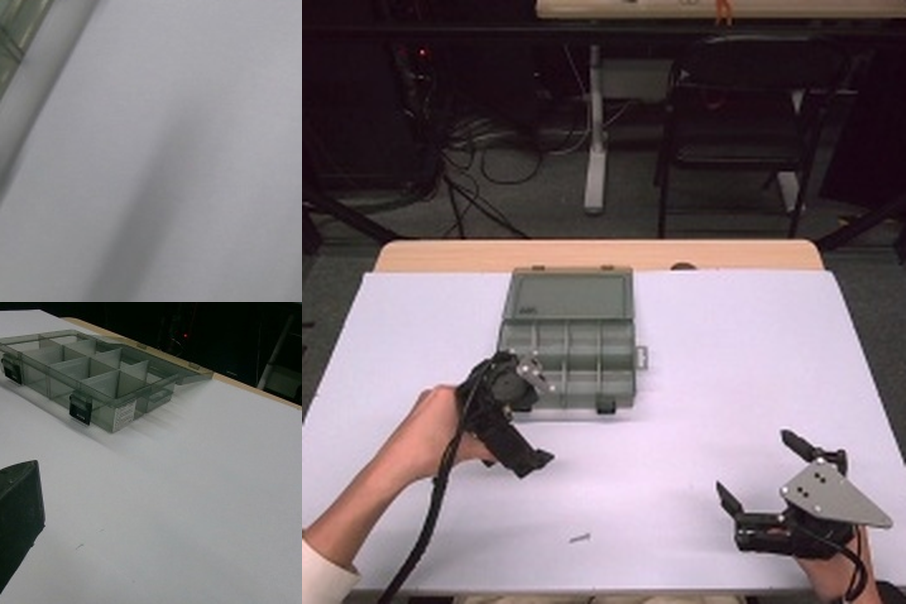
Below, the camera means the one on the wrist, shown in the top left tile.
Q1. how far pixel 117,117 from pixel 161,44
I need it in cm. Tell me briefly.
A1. Straight-line distance, pixel 117,117 to pixel 161,44: 4 cm.

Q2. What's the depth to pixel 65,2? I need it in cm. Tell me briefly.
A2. From the lens, pixel 65,2 is about 19 cm away.

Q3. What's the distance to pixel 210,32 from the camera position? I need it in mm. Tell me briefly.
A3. From the lens, pixel 210,32 is about 189 mm away.

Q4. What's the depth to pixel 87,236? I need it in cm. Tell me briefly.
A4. The camera is separated from pixel 87,236 by 18 cm.

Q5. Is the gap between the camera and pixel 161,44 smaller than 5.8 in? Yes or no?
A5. No

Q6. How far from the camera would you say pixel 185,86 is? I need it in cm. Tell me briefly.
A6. In camera coordinates, pixel 185,86 has a depth of 19 cm.

